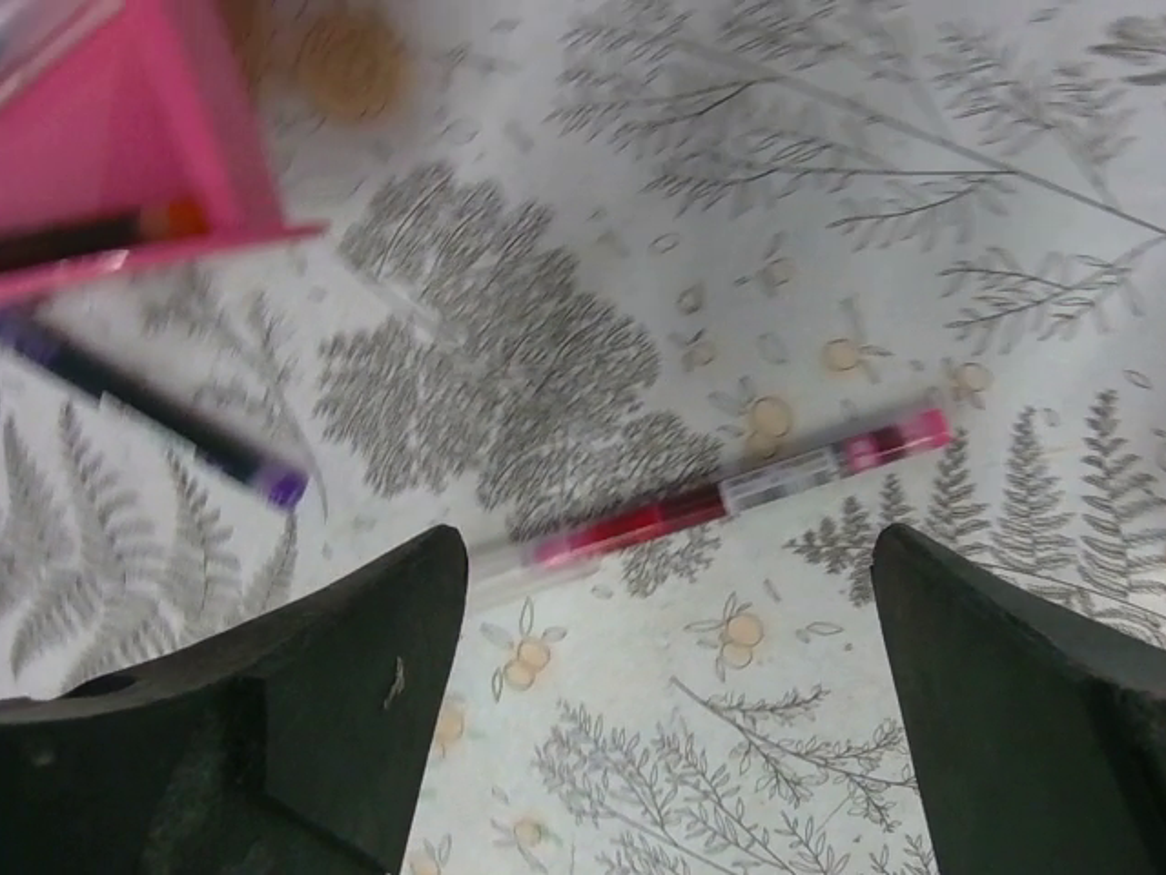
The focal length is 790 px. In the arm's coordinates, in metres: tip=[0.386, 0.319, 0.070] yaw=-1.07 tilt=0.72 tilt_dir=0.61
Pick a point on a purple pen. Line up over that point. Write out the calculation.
Purple pen: at (8, 327)
Spot straight below the gripper: (694, 477)
Gap right in the picture ≈ -0.193 m
Gap up in the picture ≈ 0.042 m
Picture right, in the arm's axes = (cos(yaw), sin(yaw)) = (cos(-1.07), sin(-1.07)) = (0.480, -0.877)
Picture up, in the arm's axes = (-sin(yaw), cos(yaw)) = (0.877, 0.480)
Move = gap right × picture right + gap up × picture up = -0.193 × (0.480, -0.877) + 0.042 × (0.877, 0.480) = (-0.056, 0.189) m
Goal = tip + move = (0.386, 0.319) + (-0.056, 0.189) = (0.330, 0.508) m
Distance to move = √((-0.056)² + 0.189²) = 0.197 m
Lined up already (within 0.02 m)? 0.197 ≥ 0.02, so no
